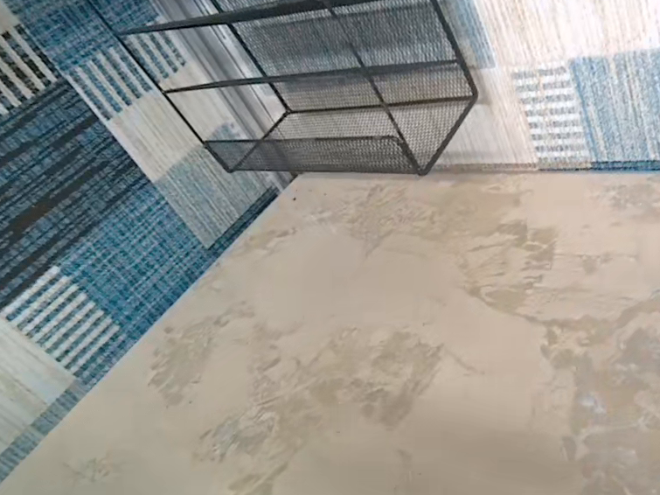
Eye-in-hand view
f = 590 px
**Say whether the surface at (518, 388) sits closer to the lens than the surface at (66, 147) does. (yes/no)**
yes

**Need depth of the surface at (644, 365) from the camera. Give it in cm. Number only.**
37.1

**Depth of the surface at (189, 54) from the viewer? Give it in cm. Number only.**
88.1

**Estimate the distance between the camera and the surface at (510, 457). Give it in cm. Number only.**
38.6

**If you stretched a string from the surface at (518, 388) straight to the surface at (510, 457), how long would it be? Give it in cm. Number only.**
5.4

**Need depth of the surface at (586, 26) from the camera. Give it in cm. Number only.**
49.5

**How far away does the surface at (612, 437) sit from the point where this was shot? Give it in cm. Number only.**
35.1

**Find the distance between the surface at (189, 54) and the surface at (612, 437). Give it in cm. Number only.**
73.0

